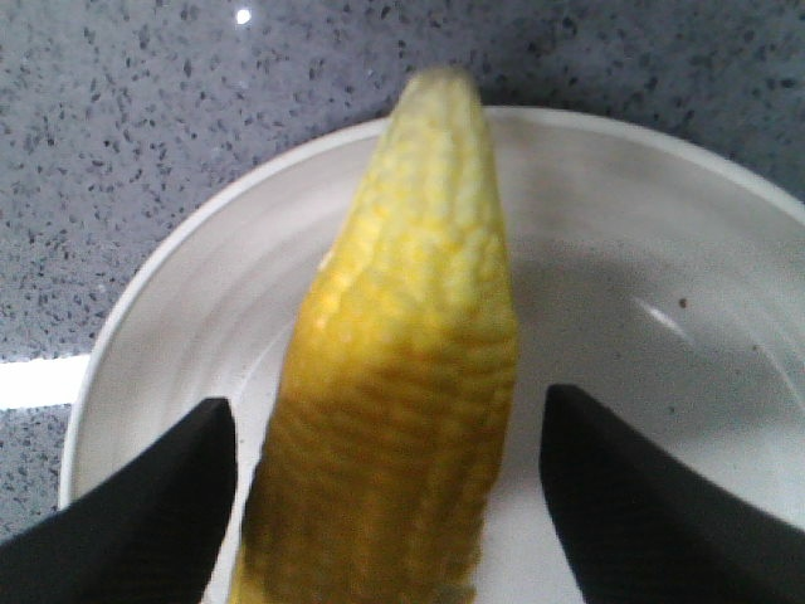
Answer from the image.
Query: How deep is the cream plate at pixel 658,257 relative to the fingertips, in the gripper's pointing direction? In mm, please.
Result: 20 millimetres
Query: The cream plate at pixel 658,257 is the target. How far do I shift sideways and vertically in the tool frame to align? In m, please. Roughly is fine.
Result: 0.06 metres right, 0.03 metres up
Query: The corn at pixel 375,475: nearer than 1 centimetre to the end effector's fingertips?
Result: no
